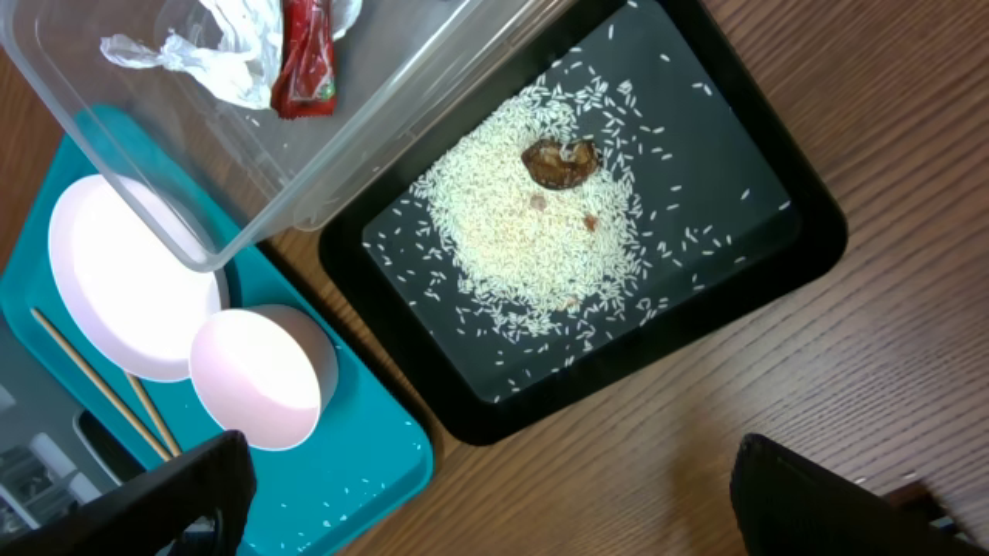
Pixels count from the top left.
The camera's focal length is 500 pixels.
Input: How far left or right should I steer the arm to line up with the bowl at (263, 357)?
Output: 19.2 centimeters to the left
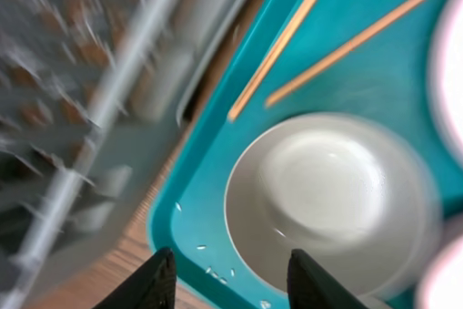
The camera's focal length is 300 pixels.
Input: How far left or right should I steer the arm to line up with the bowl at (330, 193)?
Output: 7.2 centimeters to the right
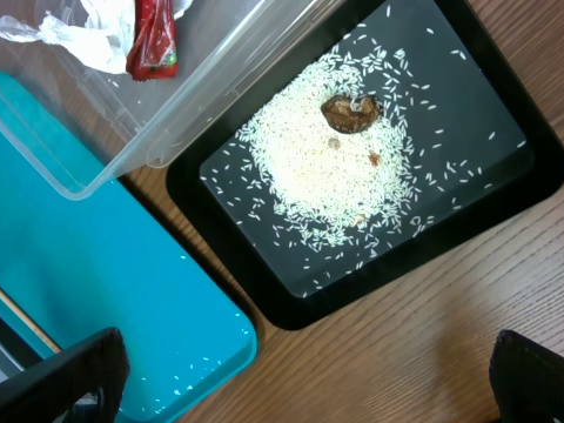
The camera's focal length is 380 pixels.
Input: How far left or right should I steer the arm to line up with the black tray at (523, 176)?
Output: 16.4 centimeters to the right
